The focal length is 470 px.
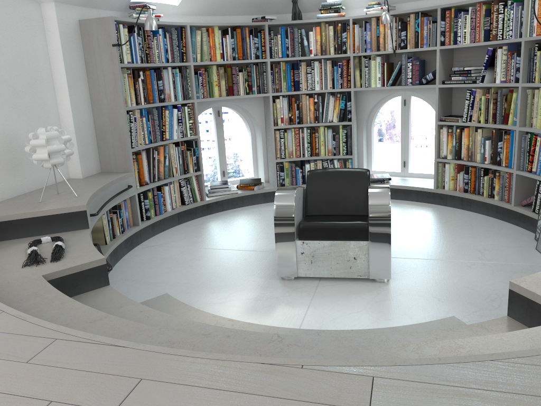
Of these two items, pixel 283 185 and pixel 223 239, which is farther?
pixel 283 185

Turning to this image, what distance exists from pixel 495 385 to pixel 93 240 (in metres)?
3.46

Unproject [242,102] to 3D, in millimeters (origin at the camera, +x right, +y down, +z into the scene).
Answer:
(-332, -1031, 5611)

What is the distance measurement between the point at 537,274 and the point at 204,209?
3632 millimetres

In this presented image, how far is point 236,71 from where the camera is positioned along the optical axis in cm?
525

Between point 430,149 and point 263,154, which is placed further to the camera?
point 430,149

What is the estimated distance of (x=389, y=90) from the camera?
18.0ft

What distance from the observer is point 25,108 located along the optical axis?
3.71m

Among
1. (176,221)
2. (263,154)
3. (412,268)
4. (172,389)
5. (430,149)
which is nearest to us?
(172,389)

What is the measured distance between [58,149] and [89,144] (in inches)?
38.6

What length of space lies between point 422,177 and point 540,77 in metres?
1.95

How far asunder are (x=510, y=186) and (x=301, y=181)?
88.7 inches

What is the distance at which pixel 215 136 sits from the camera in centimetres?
1399

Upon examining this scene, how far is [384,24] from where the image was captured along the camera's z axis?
507 centimetres

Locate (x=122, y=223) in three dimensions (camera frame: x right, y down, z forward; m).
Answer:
(-1.34, 0.31, 4.26)

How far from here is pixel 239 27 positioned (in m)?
5.11

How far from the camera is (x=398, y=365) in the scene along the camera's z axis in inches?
51.6

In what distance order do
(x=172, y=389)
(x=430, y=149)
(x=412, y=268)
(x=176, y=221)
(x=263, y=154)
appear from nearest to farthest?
(x=172, y=389), (x=412, y=268), (x=176, y=221), (x=263, y=154), (x=430, y=149)

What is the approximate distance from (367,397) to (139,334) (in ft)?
3.37

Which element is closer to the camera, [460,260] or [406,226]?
[460,260]

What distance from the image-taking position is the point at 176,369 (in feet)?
4.33

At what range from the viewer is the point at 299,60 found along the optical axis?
5.47m

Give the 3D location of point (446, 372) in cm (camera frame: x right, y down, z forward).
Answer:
(46, 49, 124)
